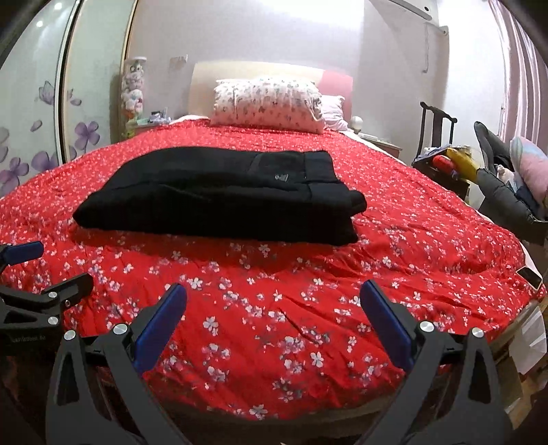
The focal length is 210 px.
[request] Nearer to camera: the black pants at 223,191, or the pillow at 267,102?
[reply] The black pants.
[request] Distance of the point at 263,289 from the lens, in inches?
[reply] Approx. 6.1 in.
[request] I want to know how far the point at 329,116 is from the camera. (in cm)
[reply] Approx. 148.1 cm.
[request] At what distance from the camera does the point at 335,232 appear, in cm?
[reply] Approx. 19.5 cm.
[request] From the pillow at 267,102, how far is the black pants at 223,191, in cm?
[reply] Approx. 110.4 cm.
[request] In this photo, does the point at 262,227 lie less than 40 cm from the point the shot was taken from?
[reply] Yep.
